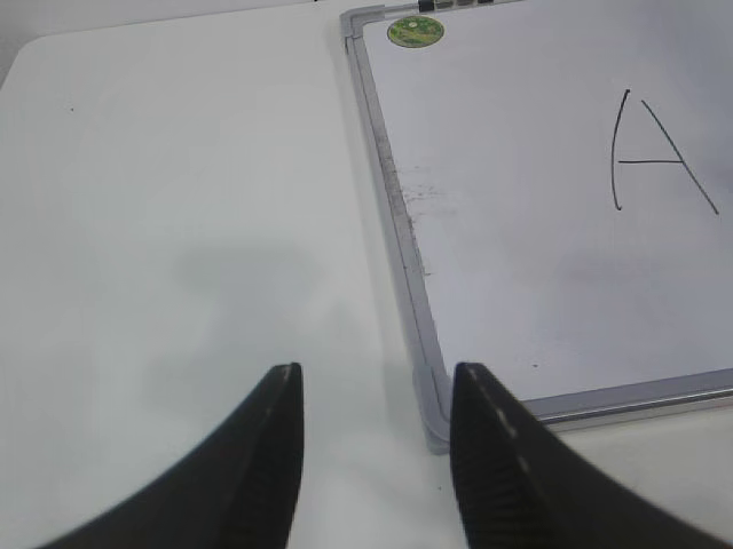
How far into the scene is the spot at x=391, y=215, counting from the camera?
A) 13.3cm
B) 19.4cm
C) 41.0cm
D) 28.2cm
Answer:
C) 41.0cm
whether the spot at x=525, y=483 is farther from the viewer than the spot at x=566, y=255
A) Yes
B) No
Answer:
B) No
Estimate depth: the spot at x=723, y=41.
A) 50.8cm
B) 223.3cm
C) 106.5cm
D) 468.3cm
Answer:
A) 50.8cm
Need the closer of the spot at x=510, y=396 and the spot at x=389, y=125 to the camera.
A) the spot at x=510, y=396
B) the spot at x=389, y=125
Answer:
A) the spot at x=510, y=396
Camera distance of the spot at x=711, y=61?
A) 99.3cm
B) 24.3cm
C) 49.2cm
Answer:
C) 49.2cm
Give an estimate of the distance between the spot at x=723, y=41 and the spot at x=391, y=215.
A) 24.2cm
B) 16.4cm
C) 35.6cm
Answer:
C) 35.6cm
